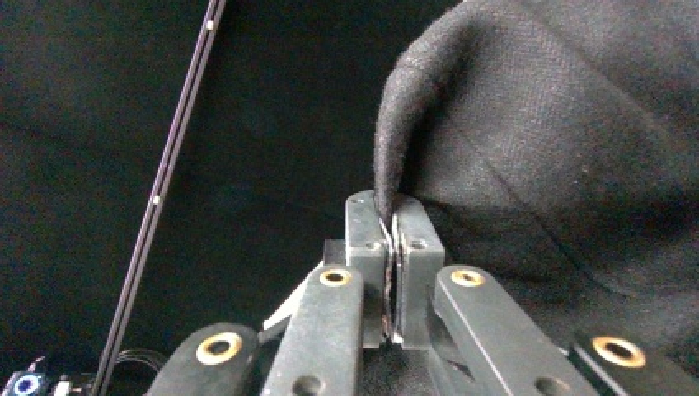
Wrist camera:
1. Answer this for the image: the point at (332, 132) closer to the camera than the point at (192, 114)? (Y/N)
N.
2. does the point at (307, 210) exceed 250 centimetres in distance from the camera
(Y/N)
N.
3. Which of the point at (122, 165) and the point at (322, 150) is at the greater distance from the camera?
The point at (322, 150).
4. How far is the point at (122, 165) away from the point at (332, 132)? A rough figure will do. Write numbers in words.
Sixty-six centimetres.
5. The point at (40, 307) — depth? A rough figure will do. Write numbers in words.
One hundred seven centimetres.
